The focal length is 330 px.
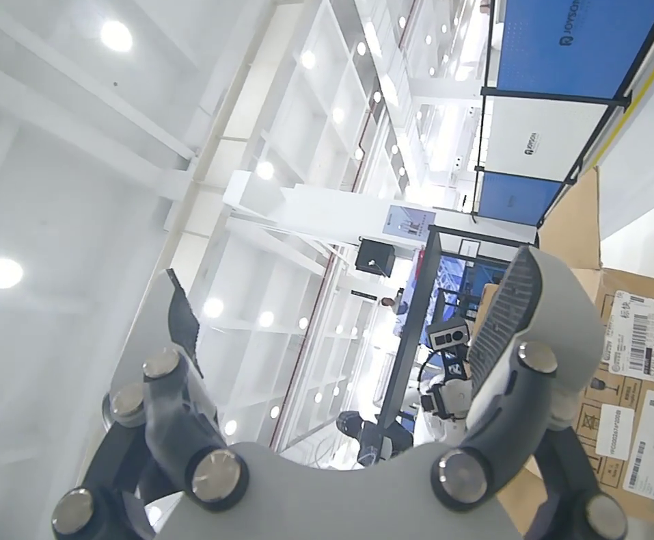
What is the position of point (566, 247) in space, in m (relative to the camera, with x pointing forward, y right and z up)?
(0.437, 0.339, 0.026)

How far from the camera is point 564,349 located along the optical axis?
2.79 inches

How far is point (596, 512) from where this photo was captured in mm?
63

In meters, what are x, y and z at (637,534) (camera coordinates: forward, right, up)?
(0.408, 0.415, -0.360)

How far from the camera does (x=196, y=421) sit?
7.5cm

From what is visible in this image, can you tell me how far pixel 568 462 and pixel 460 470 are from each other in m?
0.03

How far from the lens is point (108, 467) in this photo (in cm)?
7.9

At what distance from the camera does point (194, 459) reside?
69 millimetres

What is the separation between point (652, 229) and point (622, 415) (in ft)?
1.40

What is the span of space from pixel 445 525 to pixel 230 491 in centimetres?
3.7

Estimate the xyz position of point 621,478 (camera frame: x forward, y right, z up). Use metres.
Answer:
(0.294, 0.278, -0.200)

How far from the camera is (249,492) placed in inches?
2.48

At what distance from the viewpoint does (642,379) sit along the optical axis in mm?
296

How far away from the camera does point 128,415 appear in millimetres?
82

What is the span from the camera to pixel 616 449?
298 millimetres

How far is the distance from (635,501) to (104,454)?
1.416 ft
